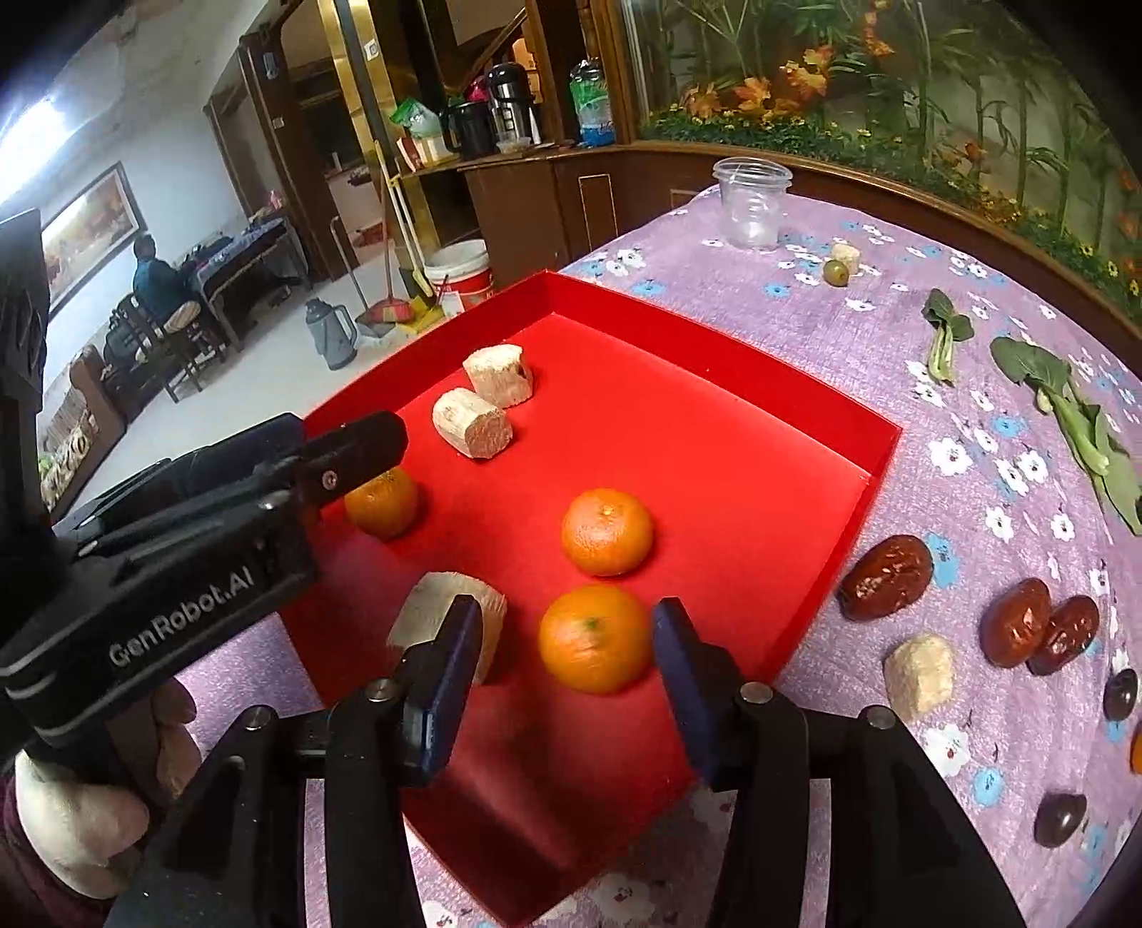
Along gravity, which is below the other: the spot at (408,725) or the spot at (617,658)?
spot at (617,658)
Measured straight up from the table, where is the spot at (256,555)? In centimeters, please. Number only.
10.7
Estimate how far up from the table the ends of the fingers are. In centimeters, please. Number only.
3.3
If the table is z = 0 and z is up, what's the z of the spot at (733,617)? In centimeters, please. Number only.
0.0
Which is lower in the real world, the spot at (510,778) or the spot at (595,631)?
spot at (510,778)
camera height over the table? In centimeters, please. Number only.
15.6
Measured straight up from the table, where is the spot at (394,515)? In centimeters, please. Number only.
2.2
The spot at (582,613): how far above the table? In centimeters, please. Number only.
3.3
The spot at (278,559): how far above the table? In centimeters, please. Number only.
10.3
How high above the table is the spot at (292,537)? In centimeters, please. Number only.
10.5
